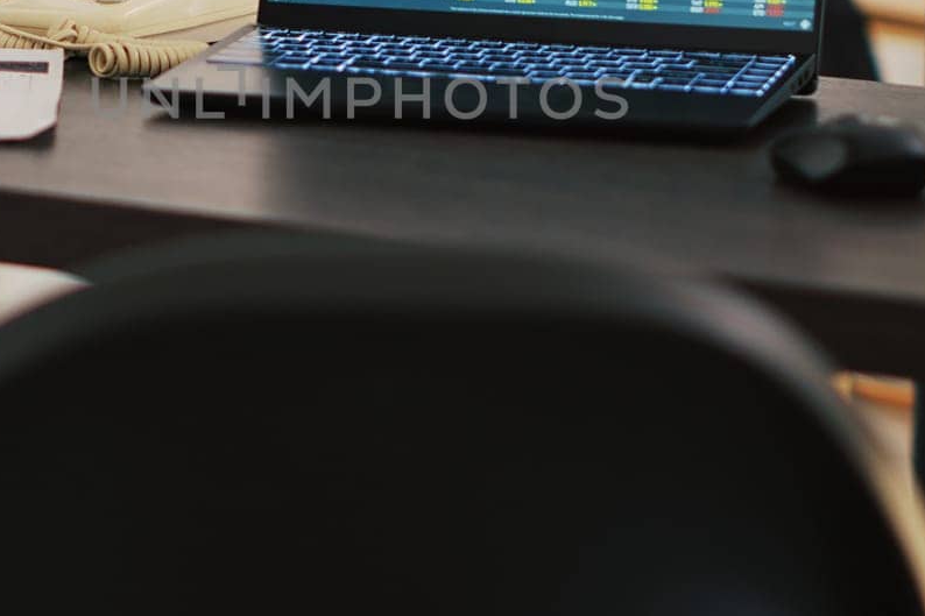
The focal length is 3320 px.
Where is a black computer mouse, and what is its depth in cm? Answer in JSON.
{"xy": [855, 157], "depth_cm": 159.0}
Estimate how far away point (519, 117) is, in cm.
171.6
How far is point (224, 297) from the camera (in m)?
1.080
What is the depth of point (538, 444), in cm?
110.6
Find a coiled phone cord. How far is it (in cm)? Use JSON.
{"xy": [62, 35], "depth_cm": 190.1}
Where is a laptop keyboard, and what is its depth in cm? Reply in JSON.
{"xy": [509, 61], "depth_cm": 181.4}
